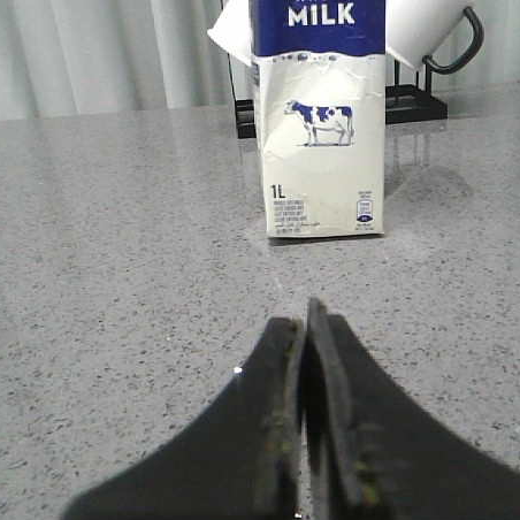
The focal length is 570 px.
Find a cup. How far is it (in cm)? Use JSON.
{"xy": [230, 30], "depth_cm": 52.4}
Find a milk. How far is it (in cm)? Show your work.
Position in the image: (318, 21)
Edge pixels: (254, 104), (384, 104)
Apparent size = 384 - 254 = 130 px
Real size ~ 7.3 cm
Distance from the camera = focal length * real size / apparent size = 570 * 7.3 / 130 = 32.0 cm
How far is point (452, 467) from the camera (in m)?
0.061
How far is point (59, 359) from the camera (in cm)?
25.7
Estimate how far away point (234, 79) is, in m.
0.727
